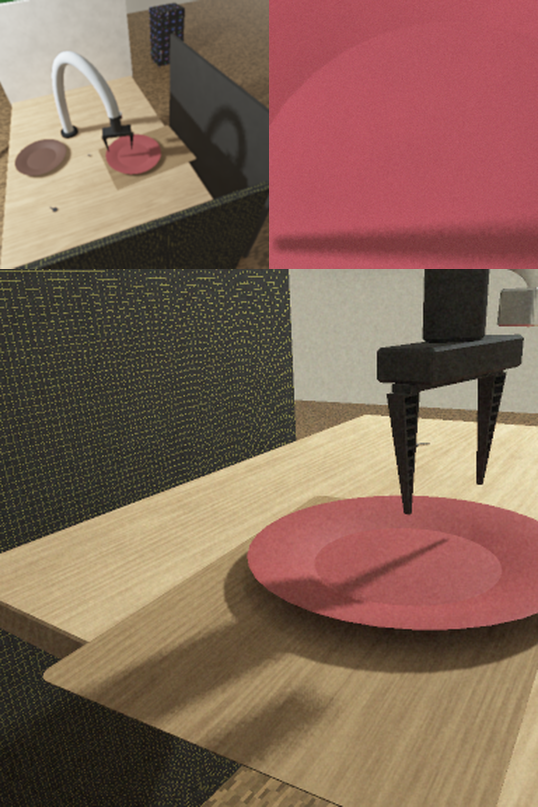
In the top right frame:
Estimate the camera's range to the plate at column 400, row 129.
=> The distance from the camera to the plate at column 400, row 129 is 0.179m.
What is the direct line distance between the point at column 537, row 147 and the plate at column 400, row 129?
=> In the real scene, the point at column 537, row 147 and the plate at column 400, row 129 are separated by 0.047m, point to point.
What's the depth to the point at column 482, row 154?
=> The point at column 482, row 154 is at a depth of 0.186m.
How far away does the point at column 537, row 147 sit from the point where this was shot?
=> The depth of the point at column 537, row 147 is 0.190m.
For this image, determine the depth of the point at column 307, row 60.
=> The point at column 307, row 60 appears at a camera distance of 0.167m.
